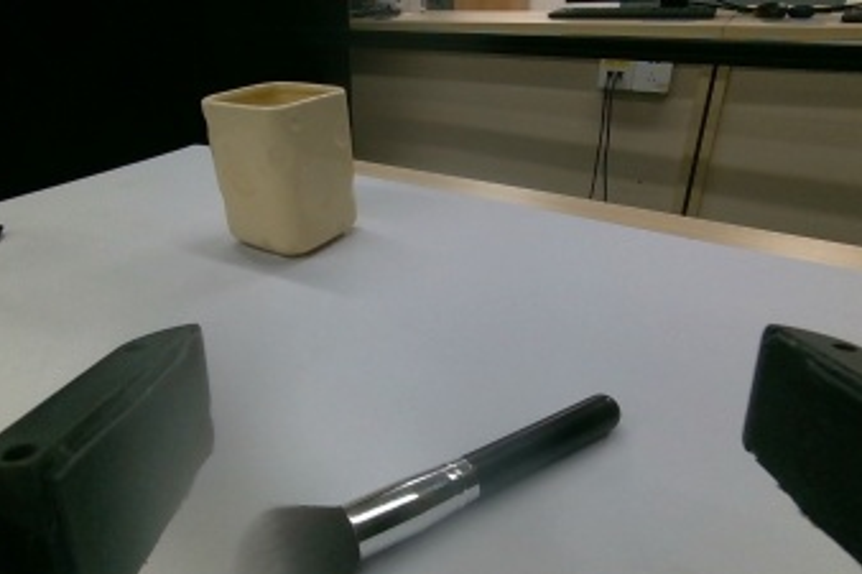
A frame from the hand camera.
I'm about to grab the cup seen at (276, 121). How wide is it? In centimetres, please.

About 10 centimetres

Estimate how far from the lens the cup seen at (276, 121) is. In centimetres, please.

About 35 centimetres

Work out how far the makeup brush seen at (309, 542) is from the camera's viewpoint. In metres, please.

About 0.18 metres

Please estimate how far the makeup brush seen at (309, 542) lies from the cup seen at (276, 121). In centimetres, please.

About 27 centimetres

